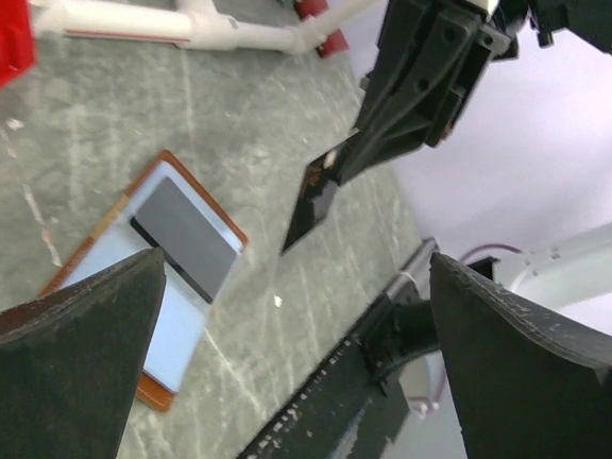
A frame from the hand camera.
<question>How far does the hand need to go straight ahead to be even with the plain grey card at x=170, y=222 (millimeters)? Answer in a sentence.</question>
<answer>For the fingertips to be even with the plain grey card at x=170, y=222, the arm must advance 115 millimeters.</answer>
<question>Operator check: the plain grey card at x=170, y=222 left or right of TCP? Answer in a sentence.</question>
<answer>Compared with the jaws, the plain grey card at x=170, y=222 is off to the left.</answer>
